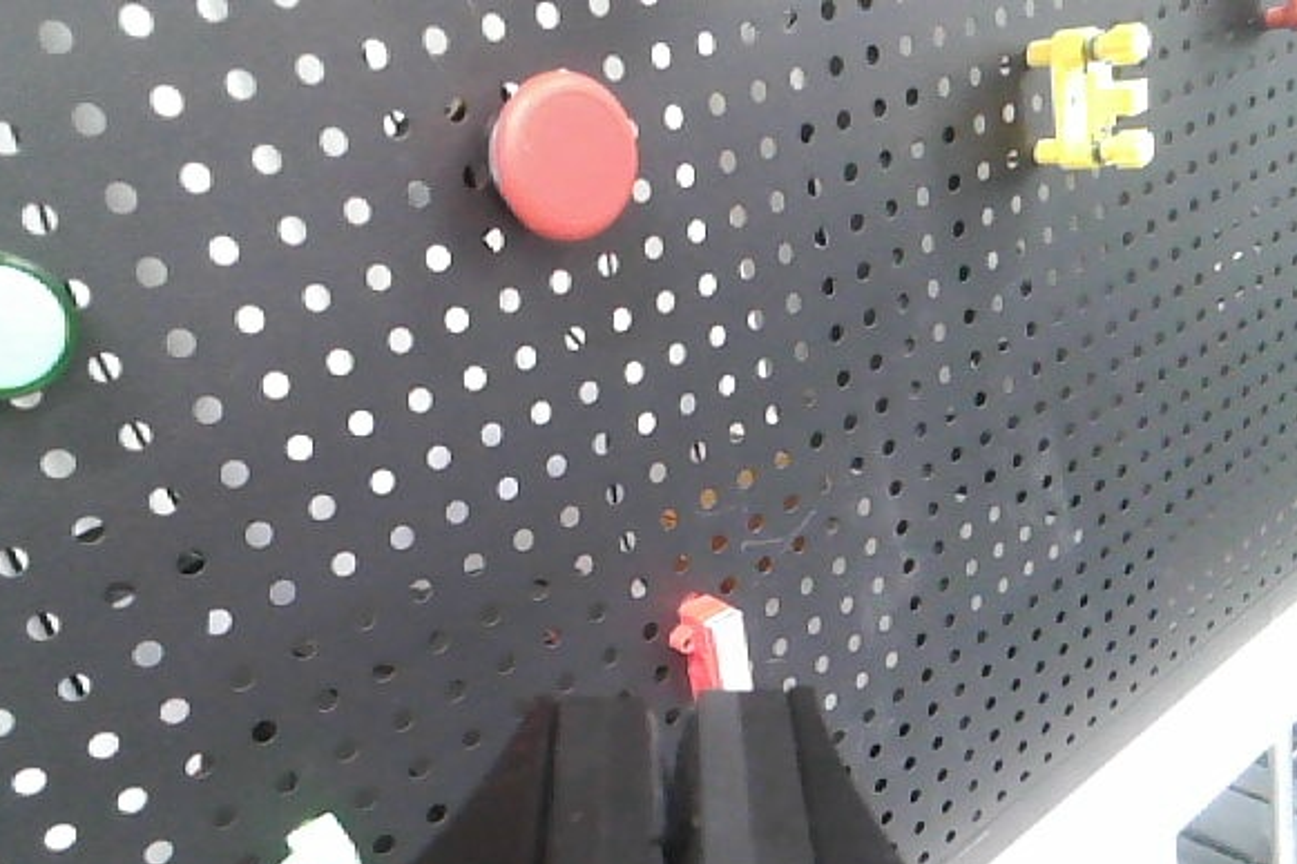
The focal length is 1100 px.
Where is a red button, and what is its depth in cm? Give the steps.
Location: (563, 139)
Edge pixels: (564, 72), (564, 240)
Apparent span = 240 - 72 = 168 px
Real span ≈ 3.7 cm
Depth = focal length · real span / apparent span = 1100 · 3.7 / 168 = 24.2 cm
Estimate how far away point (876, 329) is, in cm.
36.1
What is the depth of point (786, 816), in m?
0.091
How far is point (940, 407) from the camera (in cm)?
38.7
